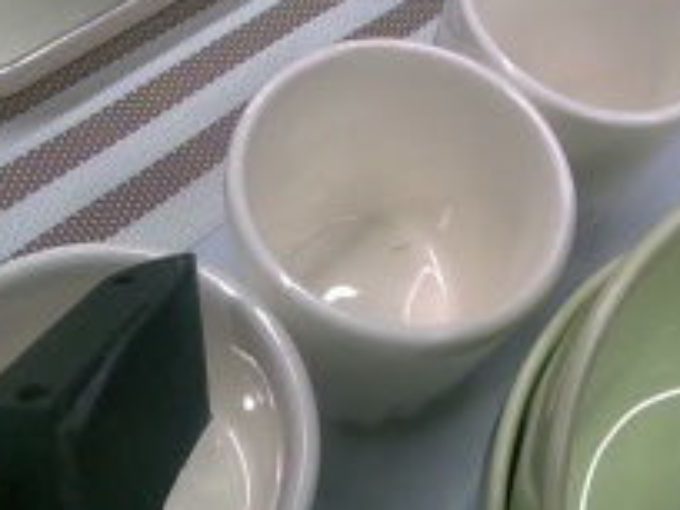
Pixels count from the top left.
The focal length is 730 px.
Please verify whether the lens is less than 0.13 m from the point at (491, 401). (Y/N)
N
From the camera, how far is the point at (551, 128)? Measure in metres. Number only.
0.144
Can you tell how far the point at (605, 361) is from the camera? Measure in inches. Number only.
5.3
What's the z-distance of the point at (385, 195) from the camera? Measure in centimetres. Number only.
17.9
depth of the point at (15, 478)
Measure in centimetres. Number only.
6.5
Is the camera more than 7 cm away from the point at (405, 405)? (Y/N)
Y
